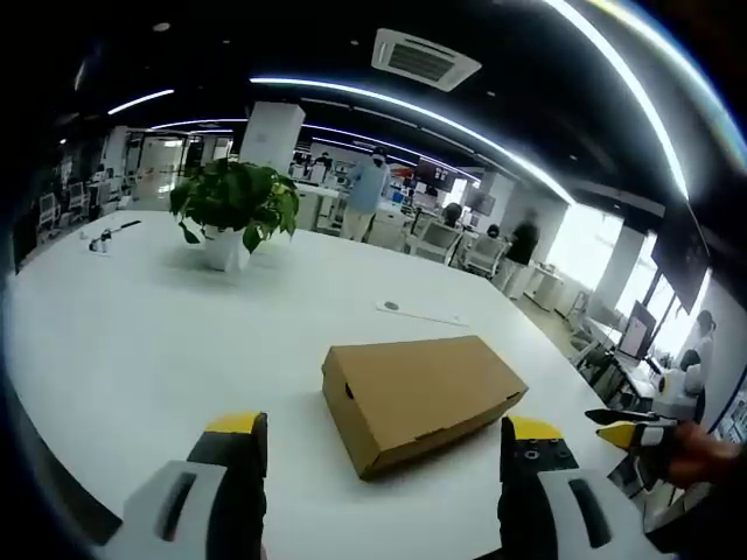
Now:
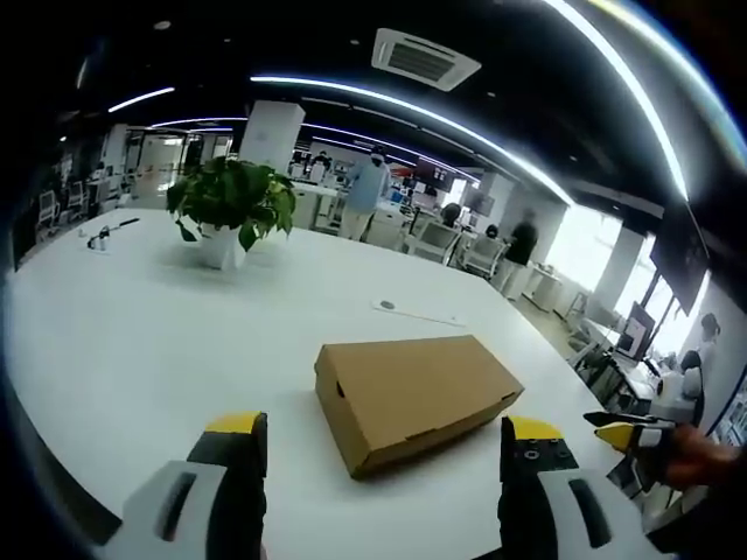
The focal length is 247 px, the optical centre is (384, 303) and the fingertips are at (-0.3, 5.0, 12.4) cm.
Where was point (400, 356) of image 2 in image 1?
[407, 357]
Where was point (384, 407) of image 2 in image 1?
[393, 408]
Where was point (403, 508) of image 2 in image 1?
[410, 507]
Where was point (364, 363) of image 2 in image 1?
[371, 364]
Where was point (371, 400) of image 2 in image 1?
[380, 401]
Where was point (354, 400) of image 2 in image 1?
[362, 402]
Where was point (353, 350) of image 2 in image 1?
[359, 352]
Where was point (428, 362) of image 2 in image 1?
[434, 362]
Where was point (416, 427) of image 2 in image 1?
[424, 427]
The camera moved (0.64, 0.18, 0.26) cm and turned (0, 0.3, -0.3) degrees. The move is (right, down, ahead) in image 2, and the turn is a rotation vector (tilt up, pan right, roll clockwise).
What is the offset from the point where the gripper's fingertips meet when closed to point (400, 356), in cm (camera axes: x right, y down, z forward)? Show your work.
Same point in image 1: (407, 357)
Lens distortion: small
With the camera's turn undone = (407, 357) rotated by (0, -0.3, 0.3) degrees = (405, 357)
Parallax in x = 405 - 400 = 5 px, too small to triangulate
Estimated depth ≈ 33.4 cm
Right of the camera = (x - centre x) · depth / focal length = (400 - 384) · 33.4 / 247 = 2.2 cm
Down from the camera = (y - centre y) · depth / focal length = (356 - 303) · 33.4 / 247 = 7.2 cm
From the fingertips = (right, down, depth) - fingertips = (2.2, 7.2, 33.4) - (-0.3, 5.0, 12.4) = (2.5, 2.2, 21.0) cm
Between the fingers? no
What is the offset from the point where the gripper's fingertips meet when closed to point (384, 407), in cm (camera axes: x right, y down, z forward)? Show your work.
Same point in image 1: (393, 408)
Lens distortion: small
With the camera's turn undone = (393, 408) rotated by (0, -0.3, 0.3) degrees = (391, 408)
Parallax in x = 391 - 384 = 7 px, too small to triangulate
Estimated depth ≈ 24.6 cm
Right of the camera ≈ 0.0 cm
Down from the camera ≈ 11.0 cm
From the fingertips = (right, down, depth) - fingertips = (0.0, 11.0, 24.6) - (-0.3, 5.0, 12.4) = (0.3, 6.0, 12.2) cm
Between the fingers? no
